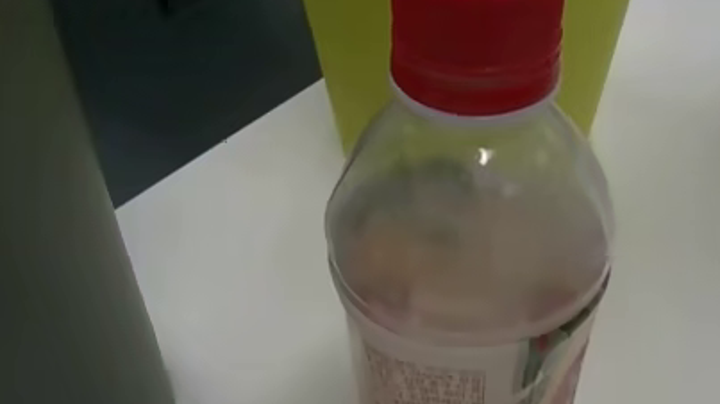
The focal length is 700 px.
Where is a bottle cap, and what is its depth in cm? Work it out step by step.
Pixel: (461, 18)
Edges: (393, 19), (561, 19)
Apparent size = 561 - 393 = 168 px
Physical size: about 2.9 cm
Depth = focal length * physical size / apparent size = 700 * 2.9 / 168 = 12.1 cm
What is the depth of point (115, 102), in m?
1.691
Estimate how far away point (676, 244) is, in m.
0.362
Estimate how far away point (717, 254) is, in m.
0.357
